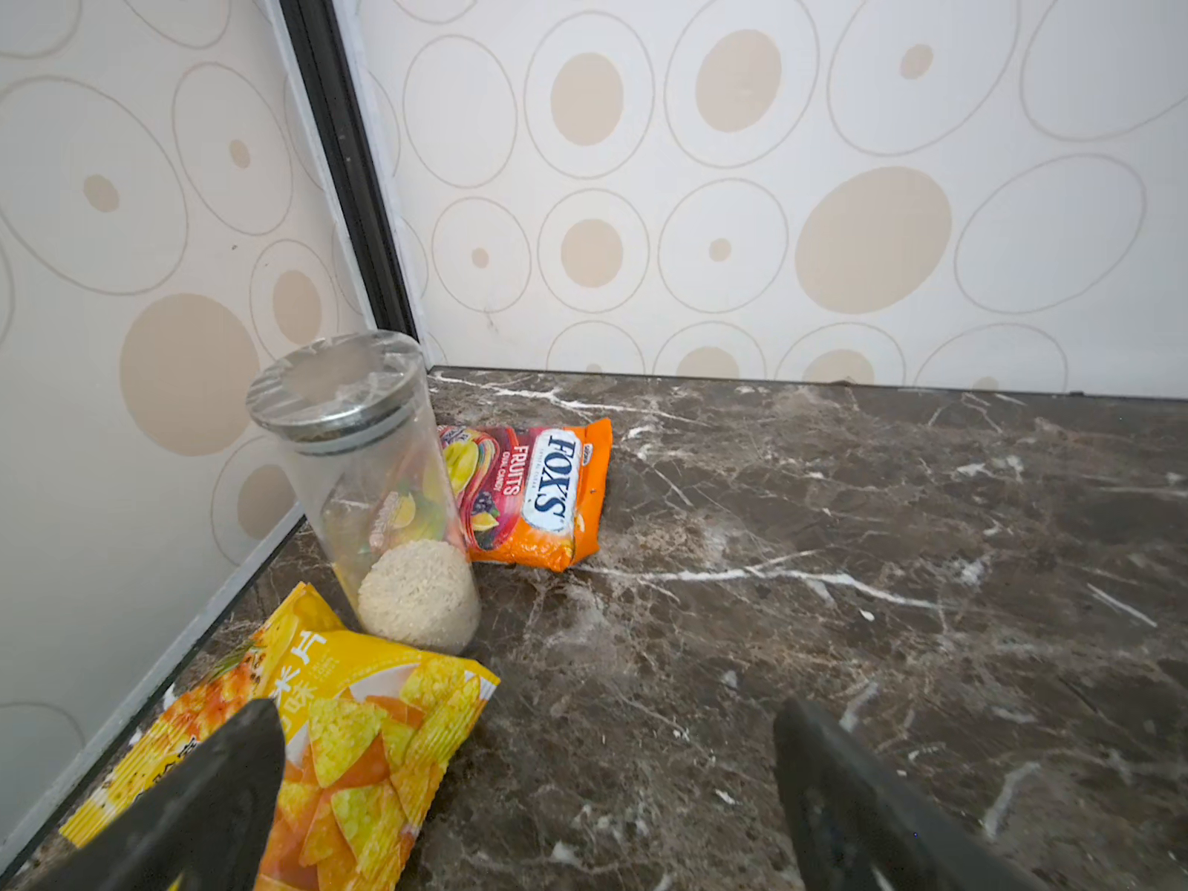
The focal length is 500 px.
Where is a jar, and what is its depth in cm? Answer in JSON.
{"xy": [339, 397], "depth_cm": 18.0}
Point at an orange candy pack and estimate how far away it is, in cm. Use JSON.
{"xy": [528, 477], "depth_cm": 32.8}
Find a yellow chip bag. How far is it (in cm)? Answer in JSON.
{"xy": [379, 707], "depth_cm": 21.1}
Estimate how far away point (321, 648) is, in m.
0.23
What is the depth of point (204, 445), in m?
0.36
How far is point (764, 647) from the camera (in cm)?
25.1
